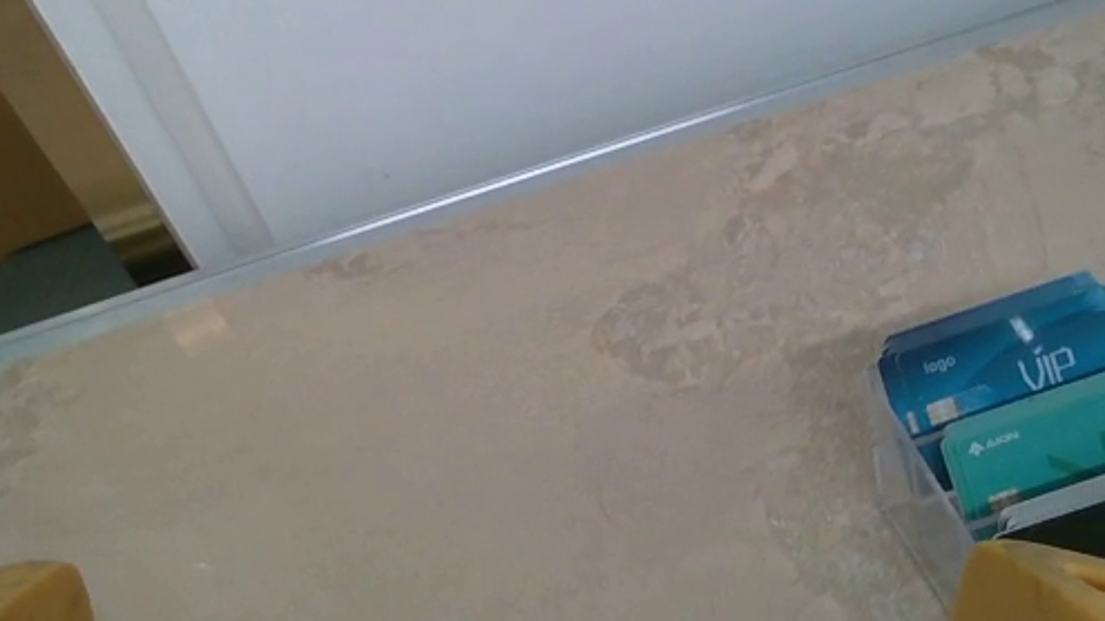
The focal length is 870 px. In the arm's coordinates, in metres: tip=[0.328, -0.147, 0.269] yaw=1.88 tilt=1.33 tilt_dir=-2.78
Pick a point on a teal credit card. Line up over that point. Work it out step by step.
Teal credit card: at (1077, 436)
Going straight down, the gripper lands: below the picture
Gap right in the picture ≈ 0.164 m
Gap up in the picture ≈ 0.148 m
Picture right, in the arm's axes = (cos(yaw), sin(yaw)) = (cos(1.88), sin(1.88)) = (-0.304, 0.953)
Picture up, in the arm's axes = (-sin(yaw), cos(yaw)) = (-0.953, -0.304)
Move = gap right × picture right + gap up × picture up = 0.164 × (-0.304, 0.953) + 0.148 × (-0.953, -0.304) = (-0.191, 0.111) m
New position = tip + move = (0.328, -0.147) + (-0.191, 0.111) = (0.137, -0.036) m
Distance to move = √((-0.191)² + 0.111²) = 0.221 m
Lined up already (within 0.02 m)? 0.221 ≥ 0.02, so no
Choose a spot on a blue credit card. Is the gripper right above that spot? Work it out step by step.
Blue credit card: at (1007, 362)
Going straight down, the gripper lands: below the picture
Gap right in the picture ≈ 0.151 m
Gap up in the picture ≈ 0.177 m
Picture right, in the arm's axes = (cos(yaw), sin(yaw)) = (cos(1.88), sin(1.88)) = (-0.304, 0.953)
Picture up, in the arm's axes = (-sin(yaw), cos(yaw)) = (-0.953, -0.304)
Move = gap right × picture right + gap up × picture up = 0.151 × (-0.304, 0.953) + 0.177 × (-0.953, -0.304) = (-0.215, 0.090) m
New position = tip + move = (0.328, -0.147) + (-0.215, 0.090) = (0.113, -0.057) m
Distance to move = √((-0.215)² + 0.090²) = 0.233 m
Lined up (within 0.02 m)? 0.233 ≥ 0.02, so no
